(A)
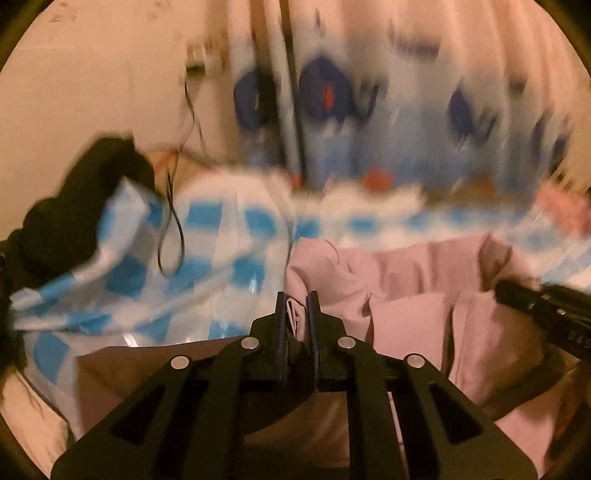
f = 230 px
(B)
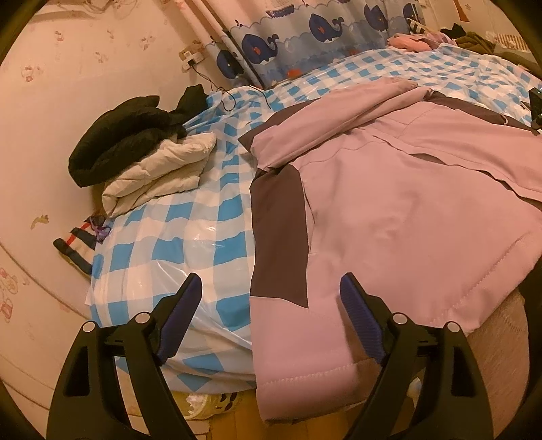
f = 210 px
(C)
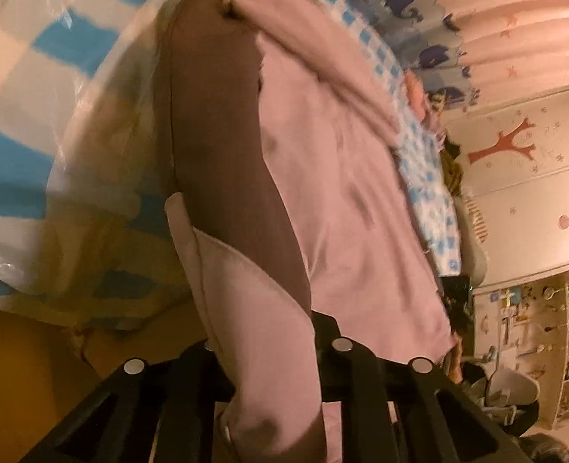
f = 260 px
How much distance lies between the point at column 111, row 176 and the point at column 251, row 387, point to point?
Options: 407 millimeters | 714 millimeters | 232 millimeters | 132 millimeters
132 millimeters
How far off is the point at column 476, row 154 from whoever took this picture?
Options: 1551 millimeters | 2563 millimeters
1551 millimeters
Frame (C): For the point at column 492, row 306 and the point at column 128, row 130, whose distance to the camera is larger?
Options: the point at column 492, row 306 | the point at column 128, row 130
the point at column 492, row 306
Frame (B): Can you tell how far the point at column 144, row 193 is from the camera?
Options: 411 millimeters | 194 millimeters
411 millimeters
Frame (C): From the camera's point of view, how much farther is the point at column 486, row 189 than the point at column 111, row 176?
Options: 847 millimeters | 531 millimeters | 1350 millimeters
1350 millimeters
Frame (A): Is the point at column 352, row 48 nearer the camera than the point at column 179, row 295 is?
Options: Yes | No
No
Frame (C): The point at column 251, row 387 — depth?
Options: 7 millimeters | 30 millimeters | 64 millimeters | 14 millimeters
64 millimeters
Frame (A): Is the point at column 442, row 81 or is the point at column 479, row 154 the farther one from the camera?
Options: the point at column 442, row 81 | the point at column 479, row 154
the point at column 479, row 154
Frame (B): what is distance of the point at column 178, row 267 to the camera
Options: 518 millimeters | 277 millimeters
277 millimeters
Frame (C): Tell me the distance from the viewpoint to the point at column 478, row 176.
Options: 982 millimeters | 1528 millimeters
1528 millimeters
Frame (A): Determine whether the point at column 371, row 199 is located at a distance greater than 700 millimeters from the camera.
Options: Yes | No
No
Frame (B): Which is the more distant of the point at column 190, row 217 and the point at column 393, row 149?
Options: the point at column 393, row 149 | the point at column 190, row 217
the point at column 190, row 217
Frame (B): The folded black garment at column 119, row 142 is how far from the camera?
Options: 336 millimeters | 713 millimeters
336 millimeters
